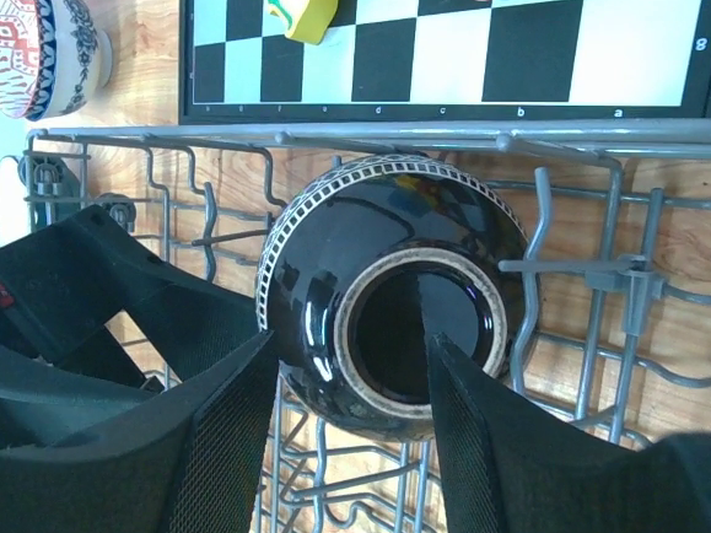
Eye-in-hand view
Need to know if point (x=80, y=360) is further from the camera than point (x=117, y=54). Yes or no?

no

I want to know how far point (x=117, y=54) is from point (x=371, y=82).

roughly 31.3 cm

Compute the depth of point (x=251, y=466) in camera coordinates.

roughly 11.5 cm

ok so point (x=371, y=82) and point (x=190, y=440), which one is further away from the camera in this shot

point (x=371, y=82)

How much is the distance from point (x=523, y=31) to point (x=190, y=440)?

roughly 18.4 cm

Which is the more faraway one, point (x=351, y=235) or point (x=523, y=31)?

point (x=523, y=31)

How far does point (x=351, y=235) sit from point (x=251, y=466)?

roughly 7.6 cm

